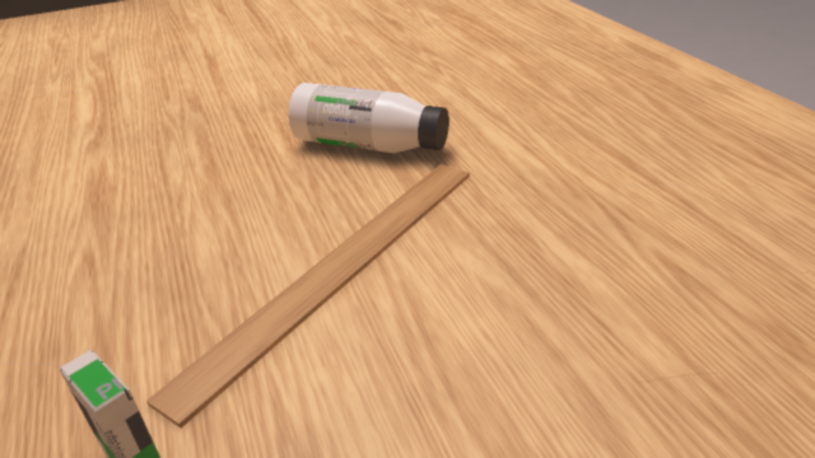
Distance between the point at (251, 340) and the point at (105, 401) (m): 0.10
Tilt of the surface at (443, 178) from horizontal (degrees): 0
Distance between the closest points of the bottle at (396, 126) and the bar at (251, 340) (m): 0.01
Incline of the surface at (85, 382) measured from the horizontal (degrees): 0
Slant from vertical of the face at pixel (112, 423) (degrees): 0
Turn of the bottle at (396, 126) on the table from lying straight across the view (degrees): 22
